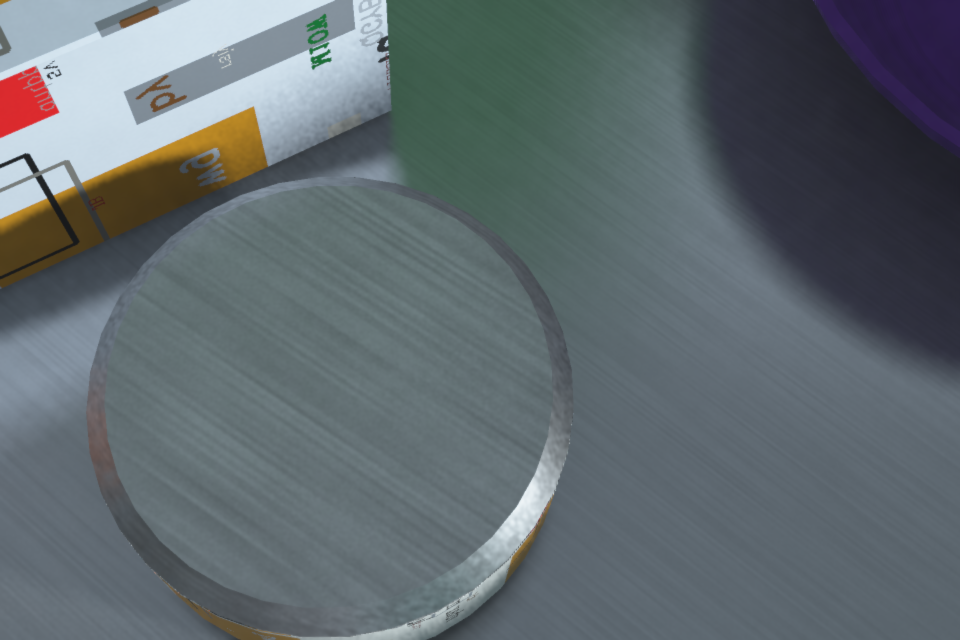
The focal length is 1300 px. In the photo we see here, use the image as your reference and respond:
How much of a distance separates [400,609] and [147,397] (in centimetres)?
5.6

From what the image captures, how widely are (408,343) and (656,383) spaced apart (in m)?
0.061

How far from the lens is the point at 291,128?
0.884 feet

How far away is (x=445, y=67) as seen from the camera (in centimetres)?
29.0

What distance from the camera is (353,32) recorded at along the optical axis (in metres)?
0.251

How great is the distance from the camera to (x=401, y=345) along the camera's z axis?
0.745 ft

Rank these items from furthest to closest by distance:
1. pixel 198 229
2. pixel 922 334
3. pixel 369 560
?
pixel 922 334 → pixel 198 229 → pixel 369 560

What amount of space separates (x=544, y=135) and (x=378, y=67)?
4.1 cm

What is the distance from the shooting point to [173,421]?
22.0cm

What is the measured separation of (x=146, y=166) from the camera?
0.834 feet

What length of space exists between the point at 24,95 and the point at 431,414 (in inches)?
3.42

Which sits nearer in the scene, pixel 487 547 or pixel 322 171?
pixel 487 547

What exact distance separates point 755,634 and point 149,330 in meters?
0.125

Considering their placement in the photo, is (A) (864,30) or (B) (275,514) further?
(A) (864,30)

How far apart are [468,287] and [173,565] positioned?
0.069 metres

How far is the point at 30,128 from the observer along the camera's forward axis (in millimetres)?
226

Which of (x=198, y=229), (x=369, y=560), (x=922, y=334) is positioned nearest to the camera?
(x=369, y=560)

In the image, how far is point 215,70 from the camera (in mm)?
239

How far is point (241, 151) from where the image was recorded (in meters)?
0.267

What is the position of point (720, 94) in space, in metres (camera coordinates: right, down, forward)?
(0.054, -0.050, 0.290)

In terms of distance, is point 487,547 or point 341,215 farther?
point 341,215

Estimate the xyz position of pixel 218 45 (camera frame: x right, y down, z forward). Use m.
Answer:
(-0.047, -0.049, 0.233)

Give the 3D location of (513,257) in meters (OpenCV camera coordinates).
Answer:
(0.006, -0.011, 0.237)
